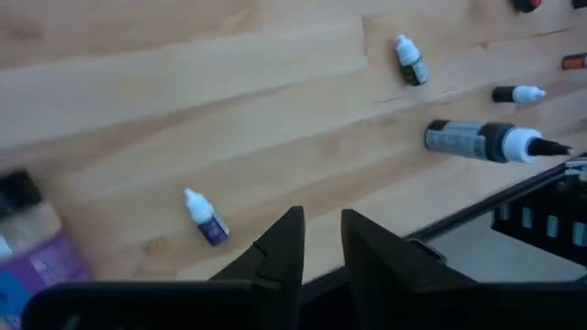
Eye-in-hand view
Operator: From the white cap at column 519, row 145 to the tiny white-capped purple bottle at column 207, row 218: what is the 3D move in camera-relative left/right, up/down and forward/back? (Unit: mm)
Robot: left 243 mm, down 56 mm, back 7 mm
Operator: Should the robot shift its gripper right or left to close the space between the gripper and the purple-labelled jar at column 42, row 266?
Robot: left
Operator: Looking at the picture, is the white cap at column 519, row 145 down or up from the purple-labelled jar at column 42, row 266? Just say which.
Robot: up
